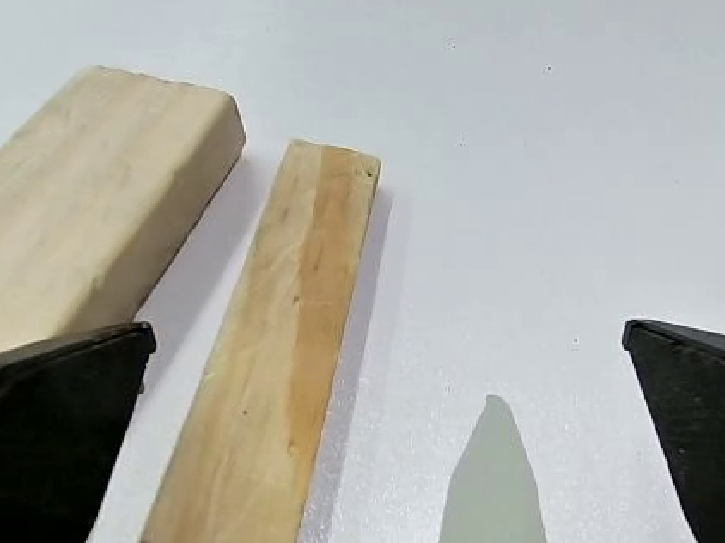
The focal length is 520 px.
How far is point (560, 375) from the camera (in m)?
0.129
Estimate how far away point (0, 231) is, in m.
0.112
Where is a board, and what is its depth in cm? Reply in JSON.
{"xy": [219, 536], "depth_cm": 8.8}
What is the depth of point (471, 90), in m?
0.180
